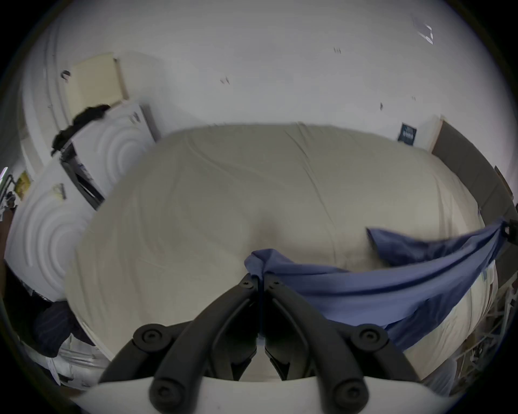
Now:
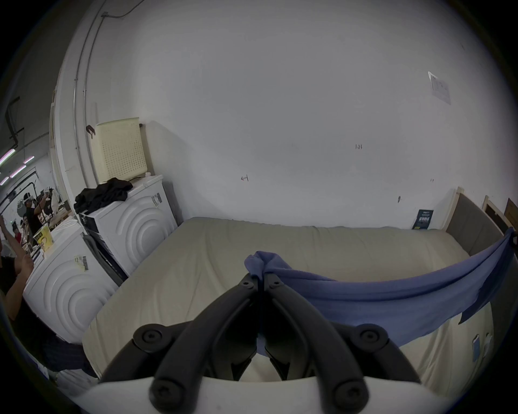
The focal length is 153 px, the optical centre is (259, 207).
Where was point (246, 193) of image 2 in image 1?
[226, 96]
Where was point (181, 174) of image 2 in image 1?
[158, 92]
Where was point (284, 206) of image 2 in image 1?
[265, 105]
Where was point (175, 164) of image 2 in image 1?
[151, 84]
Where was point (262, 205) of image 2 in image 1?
[243, 106]
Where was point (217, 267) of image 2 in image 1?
[202, 153]
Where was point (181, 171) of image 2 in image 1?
[158, 89]
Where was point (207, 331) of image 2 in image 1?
on the gripper
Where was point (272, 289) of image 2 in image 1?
on the gripper
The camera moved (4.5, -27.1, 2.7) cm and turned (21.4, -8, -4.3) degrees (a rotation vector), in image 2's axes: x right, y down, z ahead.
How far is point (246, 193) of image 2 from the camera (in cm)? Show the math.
Same point in image 1: (226, 96)
Lens distortion: too large to triangulate
Depth ≈ 94.8 cm
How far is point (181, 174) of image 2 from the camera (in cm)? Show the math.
Same point in image 1: (158, 92)
Lens distortion: too large to triangulate
Depth ≈ 101.8 cm
